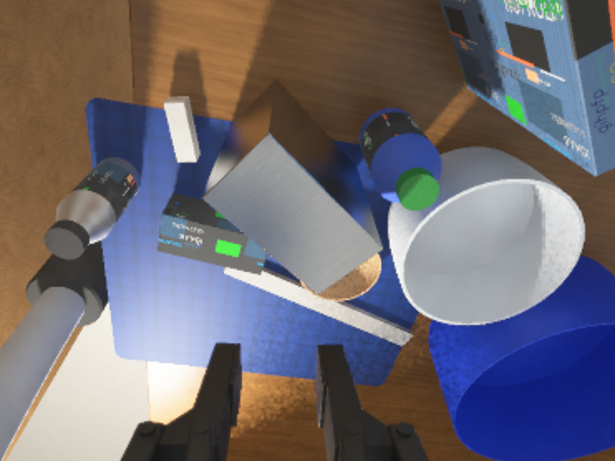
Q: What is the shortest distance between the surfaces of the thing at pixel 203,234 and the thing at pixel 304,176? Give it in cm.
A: 4cm.
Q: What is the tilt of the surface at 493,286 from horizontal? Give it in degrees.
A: 87°.
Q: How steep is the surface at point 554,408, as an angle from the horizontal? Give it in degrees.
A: 88°.
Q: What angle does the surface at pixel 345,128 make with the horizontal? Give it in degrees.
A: 0°.
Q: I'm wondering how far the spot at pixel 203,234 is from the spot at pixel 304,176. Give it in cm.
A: 18cm.
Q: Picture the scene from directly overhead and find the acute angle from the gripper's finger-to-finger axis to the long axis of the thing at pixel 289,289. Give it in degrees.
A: 27°.
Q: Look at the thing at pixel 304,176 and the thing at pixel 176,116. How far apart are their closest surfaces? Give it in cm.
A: 3cm.
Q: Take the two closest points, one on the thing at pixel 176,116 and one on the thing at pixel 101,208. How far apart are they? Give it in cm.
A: 5cm.
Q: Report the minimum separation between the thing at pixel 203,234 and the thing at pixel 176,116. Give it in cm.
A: 4cm.
